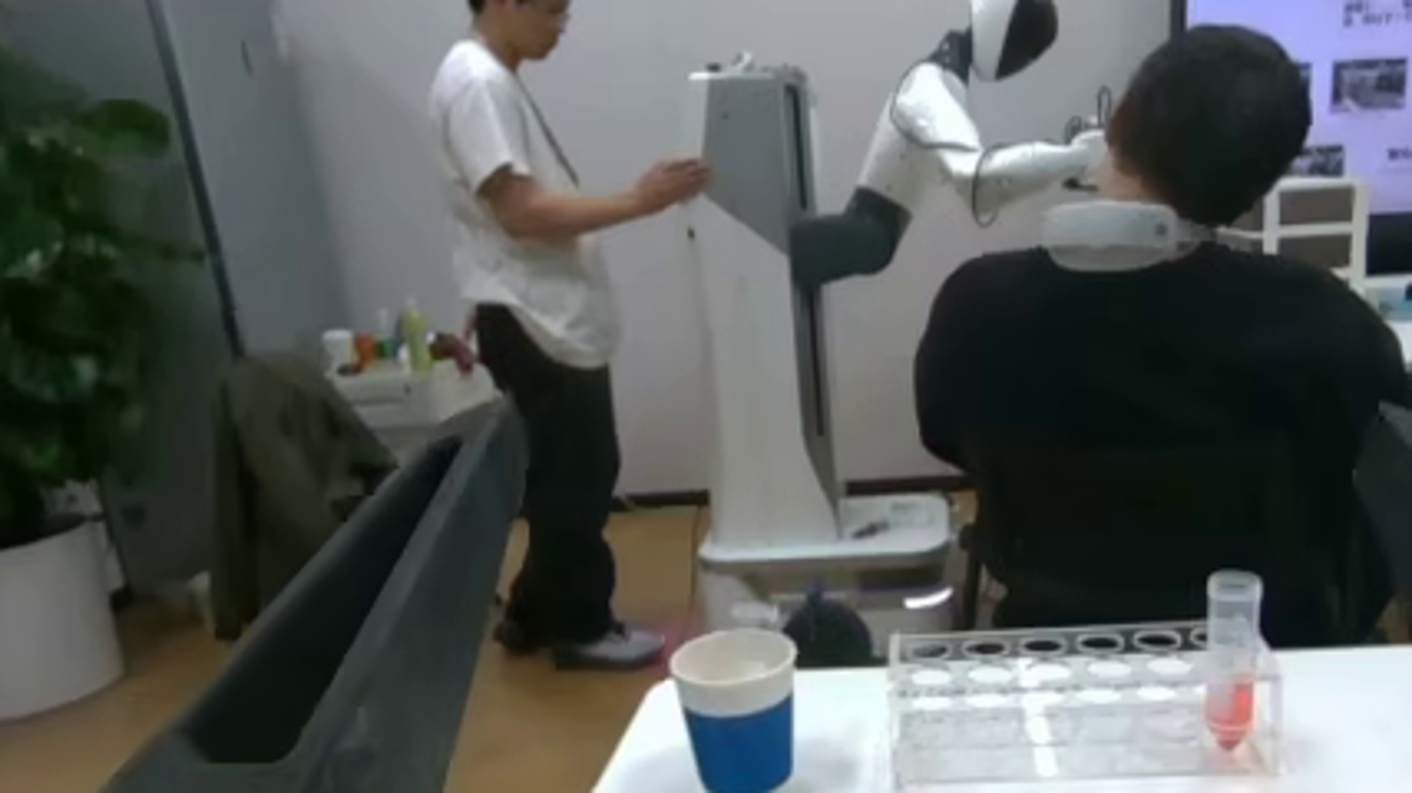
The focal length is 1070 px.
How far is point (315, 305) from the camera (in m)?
3.349
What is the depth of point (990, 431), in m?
1.326
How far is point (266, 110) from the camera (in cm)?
317.5
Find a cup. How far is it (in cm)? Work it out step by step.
Pixel: (732, 669)
Edges: (686, 713), (791, 713)
Apparent span = 791 − 686 = 105 px
Real span ≈ 6.3 cm
Distance from the camera = focal length × real span ÷ apparent span = 1070 × 6.3 ÷ 105 = 64.2 cm
